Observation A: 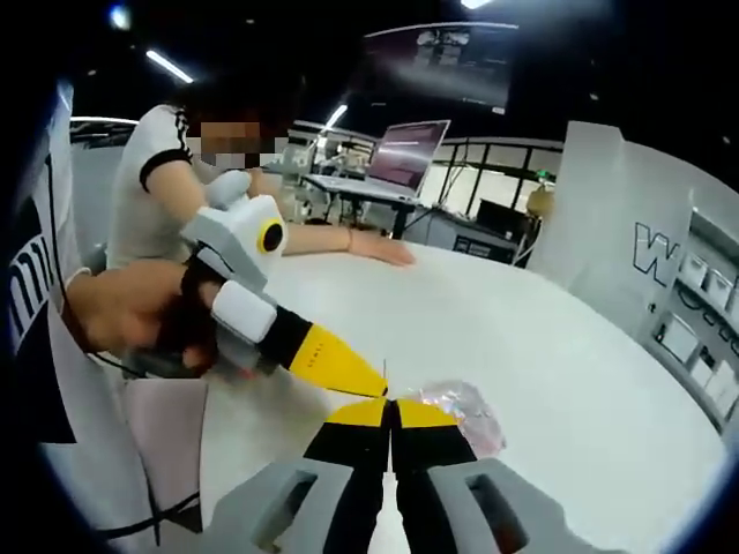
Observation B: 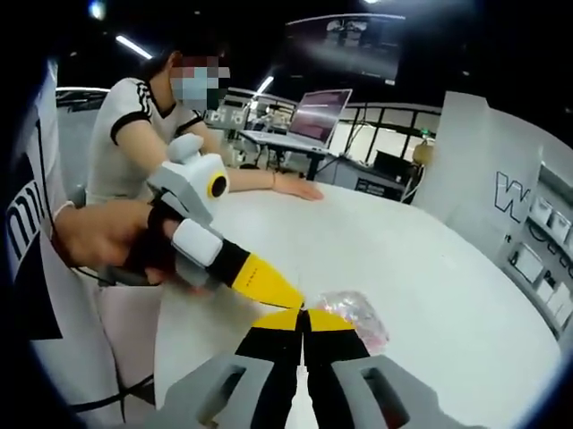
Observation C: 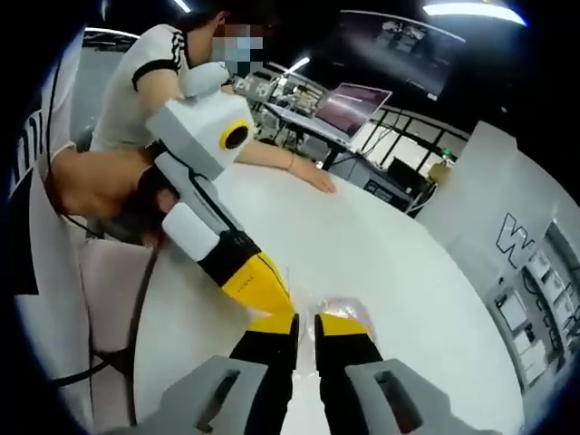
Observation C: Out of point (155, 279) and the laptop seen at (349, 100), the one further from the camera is the laptop seen at (349, 100).
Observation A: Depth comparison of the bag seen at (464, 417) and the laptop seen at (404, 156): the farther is the laptop.
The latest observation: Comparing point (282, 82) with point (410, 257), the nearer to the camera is point (410, 257).
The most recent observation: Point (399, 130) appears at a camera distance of 148 inches.
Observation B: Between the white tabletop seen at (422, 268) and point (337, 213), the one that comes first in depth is the white tabletop seen at (422, 268).
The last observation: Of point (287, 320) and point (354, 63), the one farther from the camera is point (354, 63).
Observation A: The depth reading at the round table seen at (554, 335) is 15 inches.
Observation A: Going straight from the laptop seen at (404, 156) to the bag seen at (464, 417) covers 28 inches.
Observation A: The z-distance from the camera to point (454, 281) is 20 inches.
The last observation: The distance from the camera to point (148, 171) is 3 inches.
